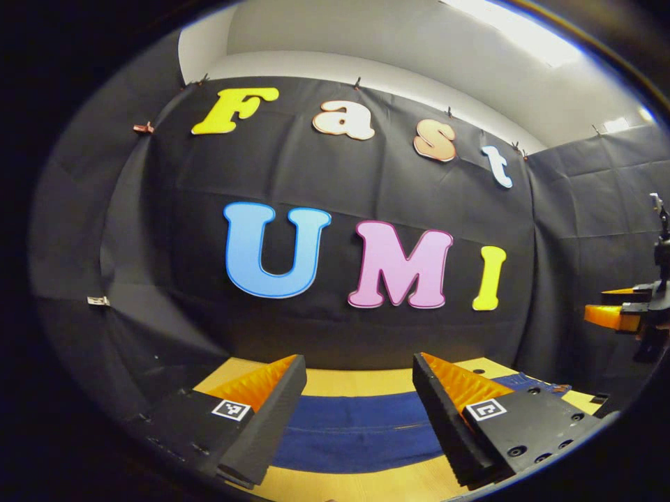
**What's the range from the camera to the surface at column 303, row 98? (Unit: m) Answer in JSON.**
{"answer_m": 0.673}

**How far from the camera would you say the surface at column 315, row 259 is? (Unit: m) Answer in JSON.**
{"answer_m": 0.666}

**what depth is the surface at column 308, row 222 at
(Unit: m) Answer in JSON.**
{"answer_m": 0.664}

**Tell me the distance from the camera to the surface at column 329, row 300. (Unit: m) Answer in JSON.**
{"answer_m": 0.679}

**Which one is less deep in the scene, the surface at column 323, row 391 or the surface at column 220, row 297? Answer in JSON.**
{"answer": "surface at column 323, row 391"}

